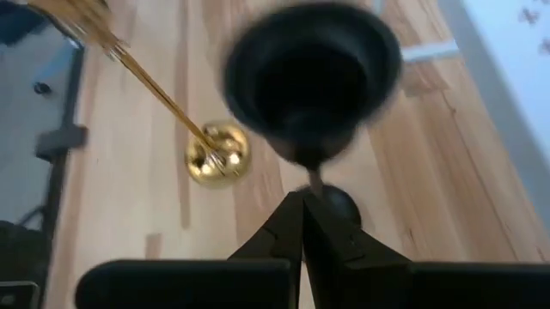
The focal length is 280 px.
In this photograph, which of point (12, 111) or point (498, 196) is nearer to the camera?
point (498, 196)

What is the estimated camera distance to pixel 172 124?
0.992 ft

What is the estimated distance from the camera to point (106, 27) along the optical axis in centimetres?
12.8

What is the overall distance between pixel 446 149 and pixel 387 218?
8.1cm

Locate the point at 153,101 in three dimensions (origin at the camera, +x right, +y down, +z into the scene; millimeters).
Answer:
(-142, -63, 319)

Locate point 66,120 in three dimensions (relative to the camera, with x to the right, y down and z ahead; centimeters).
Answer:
(-25.0, -4.2, 32.8)

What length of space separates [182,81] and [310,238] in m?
0.289

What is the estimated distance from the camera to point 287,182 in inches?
10.08

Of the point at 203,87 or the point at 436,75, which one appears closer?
the point at 436,75

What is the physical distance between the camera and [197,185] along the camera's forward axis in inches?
10.67

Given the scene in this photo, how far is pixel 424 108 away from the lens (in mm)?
259

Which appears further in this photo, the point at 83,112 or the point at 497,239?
the point at 83,112

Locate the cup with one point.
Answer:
(314, 77)

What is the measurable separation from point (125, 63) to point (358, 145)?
0.194 meters

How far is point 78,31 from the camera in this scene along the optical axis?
11.8 cm

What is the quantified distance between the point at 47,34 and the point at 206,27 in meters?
1.887

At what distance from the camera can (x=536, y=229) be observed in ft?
0.682

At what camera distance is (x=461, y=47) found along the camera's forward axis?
4.39 inches
